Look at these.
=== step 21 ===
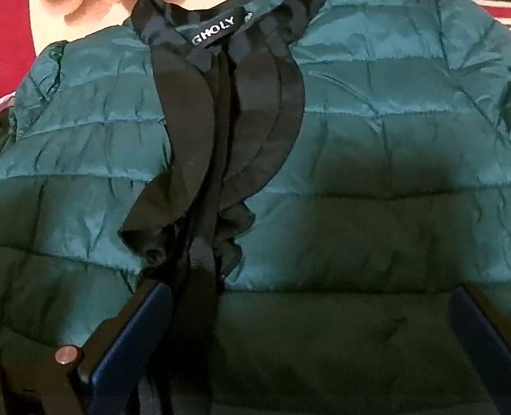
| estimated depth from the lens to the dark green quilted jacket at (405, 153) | 16 cm |
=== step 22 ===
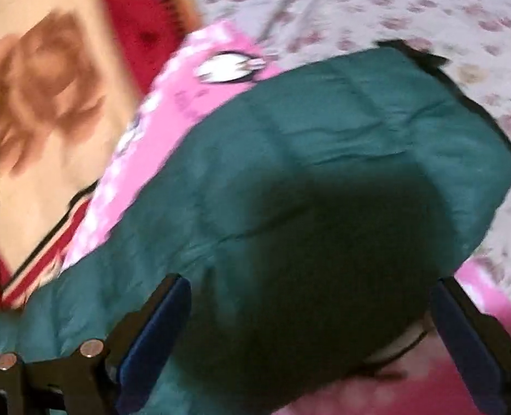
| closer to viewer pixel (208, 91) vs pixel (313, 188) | pixel (313, 188) |
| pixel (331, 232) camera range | 12 cm |
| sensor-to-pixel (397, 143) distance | 13 cm |
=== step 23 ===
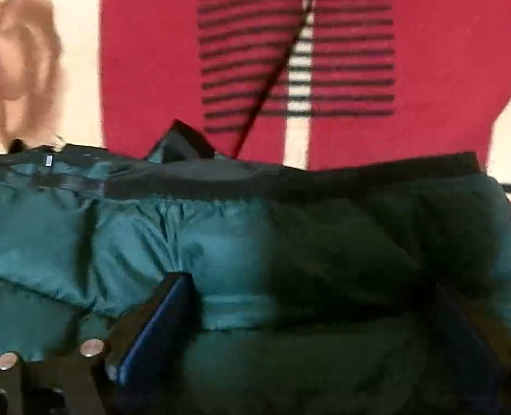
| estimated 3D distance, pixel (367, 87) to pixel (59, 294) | 17 cm |
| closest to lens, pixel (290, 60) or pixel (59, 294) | pixel (59, 294) |
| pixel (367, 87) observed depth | 15 cm |
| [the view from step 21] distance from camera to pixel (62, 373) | 6 cm |
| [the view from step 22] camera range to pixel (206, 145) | 16 cm |
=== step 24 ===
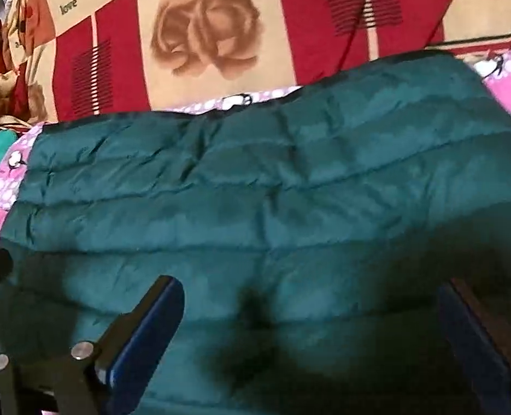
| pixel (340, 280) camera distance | 16 cm |
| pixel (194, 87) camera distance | 52 cm |
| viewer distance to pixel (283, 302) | 16 cm |
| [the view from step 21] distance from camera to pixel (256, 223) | 15 cm |
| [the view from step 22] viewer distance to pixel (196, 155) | 16 cm |
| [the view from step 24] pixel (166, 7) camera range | 49 cm |
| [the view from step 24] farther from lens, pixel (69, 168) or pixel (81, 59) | pixel (81, 59) |
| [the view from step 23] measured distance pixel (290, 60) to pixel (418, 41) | 7 cm |
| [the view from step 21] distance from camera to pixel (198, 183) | 16 cm |
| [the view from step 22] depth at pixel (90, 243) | 26 cm |
